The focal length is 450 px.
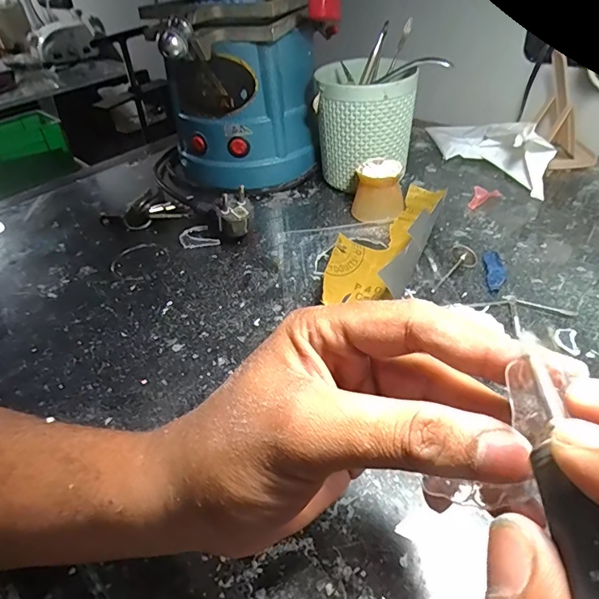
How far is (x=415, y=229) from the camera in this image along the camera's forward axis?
0.34 metres

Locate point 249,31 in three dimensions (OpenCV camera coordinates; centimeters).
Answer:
(-4.5, -23.9, 40.6)

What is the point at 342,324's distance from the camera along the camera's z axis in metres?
0.16

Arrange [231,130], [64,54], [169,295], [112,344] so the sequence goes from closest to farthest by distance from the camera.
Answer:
[112,344], [169,295], [231,130], [64,54]

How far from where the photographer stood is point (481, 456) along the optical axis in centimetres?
12.9

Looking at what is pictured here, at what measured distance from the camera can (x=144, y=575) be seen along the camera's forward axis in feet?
0.70

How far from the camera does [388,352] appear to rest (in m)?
0.16

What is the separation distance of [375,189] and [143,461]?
12.75 inches

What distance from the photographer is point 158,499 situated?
160mm

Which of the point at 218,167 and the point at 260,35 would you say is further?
the point at 218,167

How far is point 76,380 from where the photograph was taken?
1.016 ft

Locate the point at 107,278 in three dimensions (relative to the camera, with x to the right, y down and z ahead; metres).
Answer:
(-0.168, -0.019, 0.396)

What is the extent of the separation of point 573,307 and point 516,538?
28.2 cm

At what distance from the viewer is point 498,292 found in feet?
1.13

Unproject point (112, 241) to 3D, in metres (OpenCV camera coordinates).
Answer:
(-0.178, -0.055, 0.435)

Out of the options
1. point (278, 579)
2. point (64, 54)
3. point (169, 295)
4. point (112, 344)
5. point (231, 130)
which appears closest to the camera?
point (278, 579)

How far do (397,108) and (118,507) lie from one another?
0.39 m

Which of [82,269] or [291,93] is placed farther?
[291,93]

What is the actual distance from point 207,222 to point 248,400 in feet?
1.03

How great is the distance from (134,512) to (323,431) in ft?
0.26

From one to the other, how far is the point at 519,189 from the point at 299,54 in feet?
0.85

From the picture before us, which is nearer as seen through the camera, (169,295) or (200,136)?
(169,295)

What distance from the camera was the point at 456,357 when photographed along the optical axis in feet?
0.46
